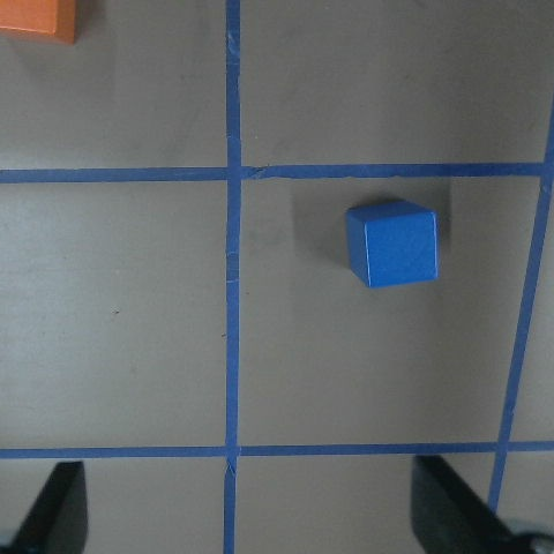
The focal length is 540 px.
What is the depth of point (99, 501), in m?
0.483
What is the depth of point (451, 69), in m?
0.384
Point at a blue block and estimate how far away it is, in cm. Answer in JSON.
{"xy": [394, 237], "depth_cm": 36.5}
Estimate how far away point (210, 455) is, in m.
0.470
